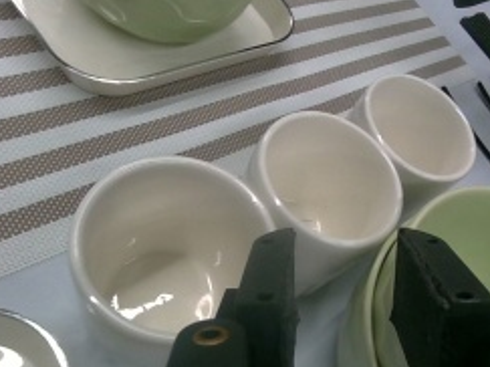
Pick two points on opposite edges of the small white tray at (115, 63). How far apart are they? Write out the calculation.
Physical span ≈ 12.3 cm
Opposite edges: (47, 46), (275, 46)
Apparent span = 275 - 47 = 228 px
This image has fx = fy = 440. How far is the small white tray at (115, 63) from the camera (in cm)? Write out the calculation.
Depth = focal length * physical span / apparent span = 440 * 12.3 / 228 = 23.7 cm
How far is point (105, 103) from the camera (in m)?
0.22
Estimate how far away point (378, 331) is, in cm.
15.1
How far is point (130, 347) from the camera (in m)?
0.14
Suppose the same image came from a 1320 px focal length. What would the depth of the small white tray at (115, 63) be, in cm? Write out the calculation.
Depth = focal length * physical span / apparent span = 1320 * 12.3 / 228 = 71.2 cm
